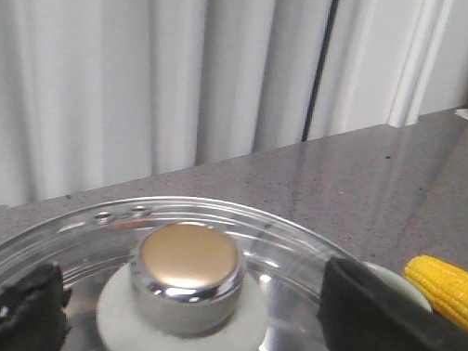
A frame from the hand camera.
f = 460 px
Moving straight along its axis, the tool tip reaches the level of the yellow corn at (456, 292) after 9.7 inches.
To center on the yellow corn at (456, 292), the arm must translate right.
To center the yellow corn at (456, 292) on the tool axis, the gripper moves 9.3 inches right and 6.2 inches down.
